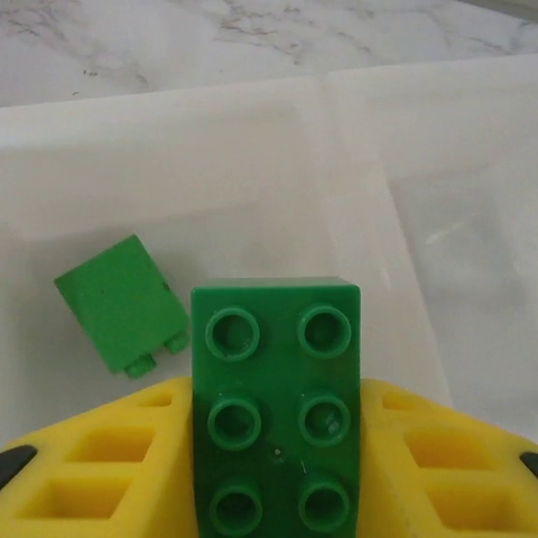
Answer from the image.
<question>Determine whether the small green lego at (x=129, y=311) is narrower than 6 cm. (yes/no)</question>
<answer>Yes.</answer>
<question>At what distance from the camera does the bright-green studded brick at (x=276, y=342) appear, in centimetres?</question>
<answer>Roughly 8.0 cm.</answer>
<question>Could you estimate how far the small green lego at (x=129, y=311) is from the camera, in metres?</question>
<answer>Roughly 0.150 m.</answer>
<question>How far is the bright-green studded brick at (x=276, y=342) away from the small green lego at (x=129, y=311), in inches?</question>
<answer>Roughly 3.4 in.</answer>
